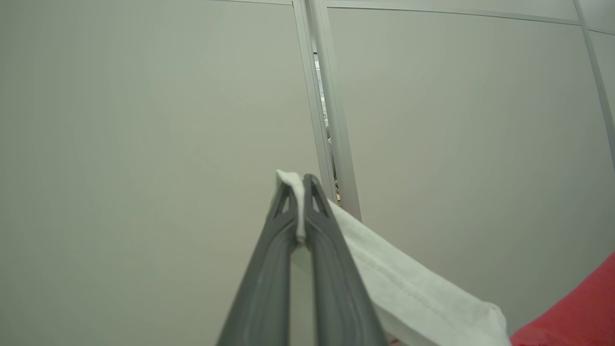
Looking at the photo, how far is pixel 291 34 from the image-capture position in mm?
492

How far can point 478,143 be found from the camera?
1.909ft

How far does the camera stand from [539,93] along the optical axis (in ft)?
1.989

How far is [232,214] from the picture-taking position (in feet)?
1.416

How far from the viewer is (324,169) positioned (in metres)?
0.488

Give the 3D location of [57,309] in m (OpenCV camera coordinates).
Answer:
(-0.398, 0.229, 0.349)

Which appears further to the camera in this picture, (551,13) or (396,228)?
(551,13)

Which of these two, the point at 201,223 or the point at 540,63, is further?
the point at 540,63

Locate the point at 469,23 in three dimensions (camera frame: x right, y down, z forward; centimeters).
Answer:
(41.7, -36.7, 58.2)

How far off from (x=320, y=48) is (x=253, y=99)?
0.187 m

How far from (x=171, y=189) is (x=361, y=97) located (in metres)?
0.423

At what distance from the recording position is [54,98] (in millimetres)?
369

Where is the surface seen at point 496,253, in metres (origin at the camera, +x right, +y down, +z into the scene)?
(0.477, 0.220, 0.574)

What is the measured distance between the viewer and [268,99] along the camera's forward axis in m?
0.468

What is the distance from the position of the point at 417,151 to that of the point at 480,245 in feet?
0.937

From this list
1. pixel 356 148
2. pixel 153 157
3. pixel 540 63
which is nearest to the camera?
pixel 153 157

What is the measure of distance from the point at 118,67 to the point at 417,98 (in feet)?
2.011

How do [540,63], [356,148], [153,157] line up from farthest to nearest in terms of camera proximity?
[540,63] → [356,148] → [153,157]

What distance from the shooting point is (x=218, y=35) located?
45.1 centimetres

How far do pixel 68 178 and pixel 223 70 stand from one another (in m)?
0.316

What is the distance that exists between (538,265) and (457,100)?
498 mm

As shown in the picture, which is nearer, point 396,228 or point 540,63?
point 396,228

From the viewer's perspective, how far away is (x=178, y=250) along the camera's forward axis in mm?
403
